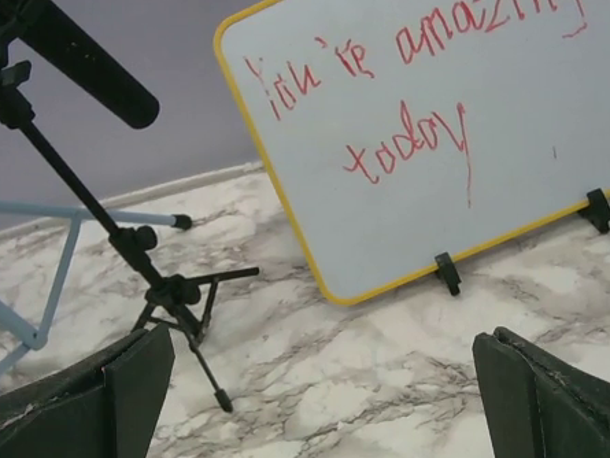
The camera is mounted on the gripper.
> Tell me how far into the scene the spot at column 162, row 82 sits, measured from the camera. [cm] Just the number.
72.6
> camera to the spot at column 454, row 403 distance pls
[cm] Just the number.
41.8
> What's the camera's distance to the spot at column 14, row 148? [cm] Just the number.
82.0
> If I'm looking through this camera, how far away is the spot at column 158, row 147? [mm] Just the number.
800
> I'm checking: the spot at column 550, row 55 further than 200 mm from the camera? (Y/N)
Y
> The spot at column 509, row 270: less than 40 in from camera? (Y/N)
Y
